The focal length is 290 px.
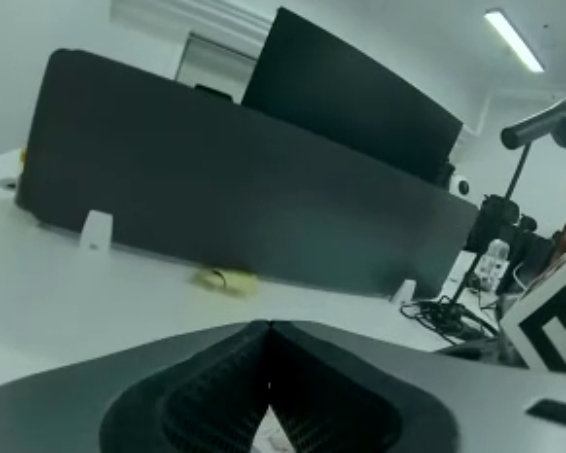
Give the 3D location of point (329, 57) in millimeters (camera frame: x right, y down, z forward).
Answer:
(97, -333, 517)

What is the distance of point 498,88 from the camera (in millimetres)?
3603

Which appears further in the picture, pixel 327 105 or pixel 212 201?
pixel 327 105

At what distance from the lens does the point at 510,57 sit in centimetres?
321.7

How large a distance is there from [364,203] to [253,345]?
0.422 m

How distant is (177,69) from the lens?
2.875m

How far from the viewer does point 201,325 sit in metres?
0.334

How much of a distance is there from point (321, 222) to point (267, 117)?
0.192m

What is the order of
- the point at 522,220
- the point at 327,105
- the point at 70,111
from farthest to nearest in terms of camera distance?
the point at 522,220
the point at 327,105
the point at 70,111

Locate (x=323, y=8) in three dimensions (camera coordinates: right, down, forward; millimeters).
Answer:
(505, -2484, 2787)

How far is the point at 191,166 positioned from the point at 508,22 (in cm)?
341.9

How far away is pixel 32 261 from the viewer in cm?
28.5

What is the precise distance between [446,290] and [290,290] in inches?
22.78

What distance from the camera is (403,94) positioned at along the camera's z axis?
24.23 inches

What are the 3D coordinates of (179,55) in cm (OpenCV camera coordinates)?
(-116.6, -191.1, 282.0)

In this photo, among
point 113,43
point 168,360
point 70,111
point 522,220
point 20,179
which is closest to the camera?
point 168,360

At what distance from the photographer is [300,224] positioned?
1.520ft

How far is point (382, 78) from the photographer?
57.7cm

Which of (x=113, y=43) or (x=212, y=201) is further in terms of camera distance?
(x=113, y=43)

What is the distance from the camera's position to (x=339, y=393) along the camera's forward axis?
0.255ft

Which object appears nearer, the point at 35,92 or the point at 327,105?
the point at 327,105

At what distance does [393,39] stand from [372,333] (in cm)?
390.4

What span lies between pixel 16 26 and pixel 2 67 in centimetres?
24.1
